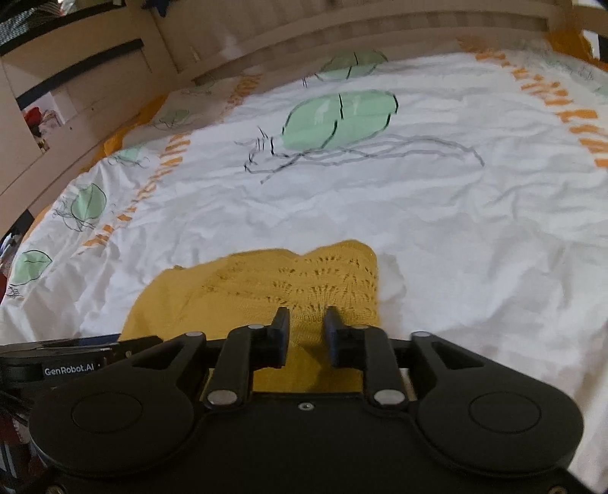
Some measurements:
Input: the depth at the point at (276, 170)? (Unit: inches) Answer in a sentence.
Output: Looking through the camera, the point at (276, 170) is about 15.8 in away.
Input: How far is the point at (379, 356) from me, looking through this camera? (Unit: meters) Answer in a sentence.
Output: From the viewpoint of this photo, the point at (379, 356) is 0.076 m away.
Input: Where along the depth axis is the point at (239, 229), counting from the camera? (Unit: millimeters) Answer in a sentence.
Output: The camera sees the point at (239, 229) at a depth of 327 mm.
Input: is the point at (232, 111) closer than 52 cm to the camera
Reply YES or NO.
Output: NO
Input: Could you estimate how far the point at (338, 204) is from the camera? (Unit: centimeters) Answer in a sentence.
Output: In camera coordinates, the point at (338, 204) has a depth of 29.2 cm.
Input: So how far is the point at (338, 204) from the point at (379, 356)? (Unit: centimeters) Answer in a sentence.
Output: The distance of the point at (338, 204) from the point at (379, 356) is about 23.0 cm.
